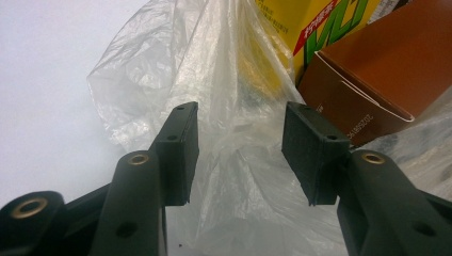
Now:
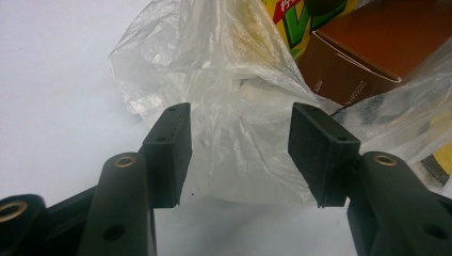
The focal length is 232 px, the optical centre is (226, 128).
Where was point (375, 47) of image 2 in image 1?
[384, 75]
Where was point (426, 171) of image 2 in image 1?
hidden
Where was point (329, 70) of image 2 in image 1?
[332, 99]
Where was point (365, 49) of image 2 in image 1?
[373, 78]
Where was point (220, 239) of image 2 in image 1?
out of view
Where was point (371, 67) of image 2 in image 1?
[380, 101]
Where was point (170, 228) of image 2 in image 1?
out of view
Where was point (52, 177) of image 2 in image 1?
hidden
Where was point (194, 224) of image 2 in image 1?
out of view
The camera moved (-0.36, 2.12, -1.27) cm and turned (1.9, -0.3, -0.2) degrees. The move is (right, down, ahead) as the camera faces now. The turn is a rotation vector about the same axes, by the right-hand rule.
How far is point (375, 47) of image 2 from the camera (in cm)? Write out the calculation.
In image 1: (384, 75)
Lens distortion: small
With the camera's turn undone = (384, 75) rotated by (-1.9, 0.3, 0.2) degrees = (385, 83)
Disparity in y = 83 - 47 = 36 px
Pixels from centre = 83 - 128 = -45 px
Depth = (focal length * move down - pixels from centre * move ahead) / disparity = (232 * 2.12 - (-45) * (-1.27)) / 36 = (491.84 - 57.15) / 36 = 434.69 / 36 = 12.1 cm
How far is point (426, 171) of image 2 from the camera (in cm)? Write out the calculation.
In image 1: hidden, so can't triangulate
Depth by eye: about 13.2 cm
